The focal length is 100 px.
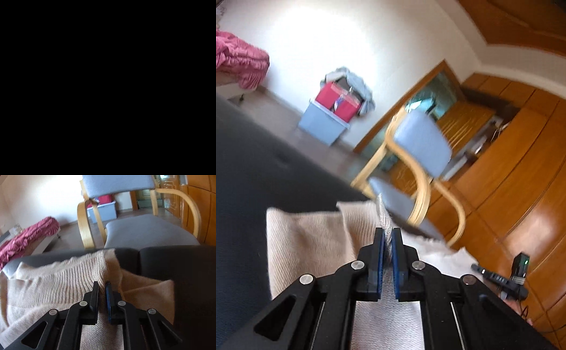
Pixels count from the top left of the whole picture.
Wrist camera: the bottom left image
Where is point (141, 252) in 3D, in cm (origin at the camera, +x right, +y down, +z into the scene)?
(7.7, -2.2, 21.8)

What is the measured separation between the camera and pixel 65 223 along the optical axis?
2288 millimetres

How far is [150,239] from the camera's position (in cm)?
36.9

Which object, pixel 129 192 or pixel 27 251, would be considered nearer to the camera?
pixel 27 251

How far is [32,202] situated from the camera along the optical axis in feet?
5.69

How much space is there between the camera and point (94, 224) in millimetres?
1921

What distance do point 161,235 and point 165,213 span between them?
178.7cm

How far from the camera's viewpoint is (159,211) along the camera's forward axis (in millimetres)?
1689

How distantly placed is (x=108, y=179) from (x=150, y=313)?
64.6cm

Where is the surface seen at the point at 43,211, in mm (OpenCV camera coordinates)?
(-1736, -1381, 1982)

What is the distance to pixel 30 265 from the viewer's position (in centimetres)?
30.4

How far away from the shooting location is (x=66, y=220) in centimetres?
222.5

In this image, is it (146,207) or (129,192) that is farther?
(146,207)

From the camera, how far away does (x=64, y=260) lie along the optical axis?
0.26 m

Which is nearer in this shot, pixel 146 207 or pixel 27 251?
pixel 27 251

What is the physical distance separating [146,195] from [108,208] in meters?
1.35

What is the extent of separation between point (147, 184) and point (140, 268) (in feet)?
1.97
